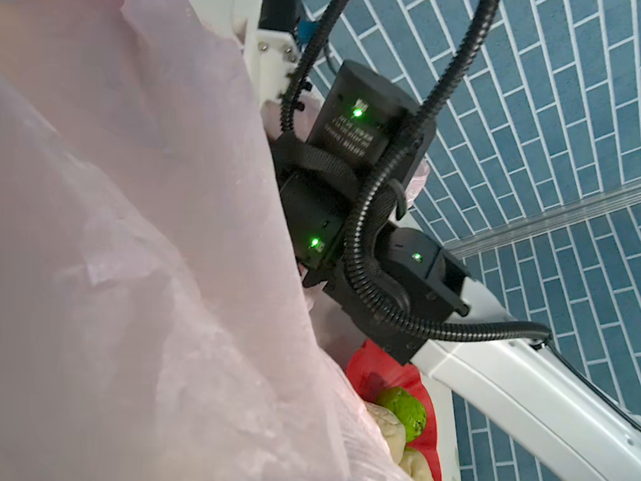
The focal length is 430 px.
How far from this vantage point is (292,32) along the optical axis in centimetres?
30.9

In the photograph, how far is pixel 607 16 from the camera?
628mm

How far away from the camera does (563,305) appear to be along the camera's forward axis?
88.2 centimetres

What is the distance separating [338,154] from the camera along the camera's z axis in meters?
0.264

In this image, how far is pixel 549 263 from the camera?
0.944 meters

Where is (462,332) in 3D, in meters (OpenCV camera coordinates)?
(0.089, 0.055, 0.260)

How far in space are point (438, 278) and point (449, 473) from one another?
599mm

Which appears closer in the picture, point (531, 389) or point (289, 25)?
point (531, 389)

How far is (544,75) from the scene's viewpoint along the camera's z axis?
711 millimetres

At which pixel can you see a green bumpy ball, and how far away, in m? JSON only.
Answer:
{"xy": [404, 412], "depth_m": 0.526}

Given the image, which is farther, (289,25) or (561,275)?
(561,275)

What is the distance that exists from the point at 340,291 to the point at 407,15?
527 mm

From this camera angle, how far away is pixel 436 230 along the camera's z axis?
3.519 ft

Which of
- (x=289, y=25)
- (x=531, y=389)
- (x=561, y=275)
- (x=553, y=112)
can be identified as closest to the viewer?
(x=531, y=389)

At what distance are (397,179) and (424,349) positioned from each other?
0.347ft

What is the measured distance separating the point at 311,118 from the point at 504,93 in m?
0.586

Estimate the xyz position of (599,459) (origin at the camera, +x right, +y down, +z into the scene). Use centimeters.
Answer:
(17.8, 13.0, 25.5)

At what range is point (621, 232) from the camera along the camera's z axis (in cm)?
88.0
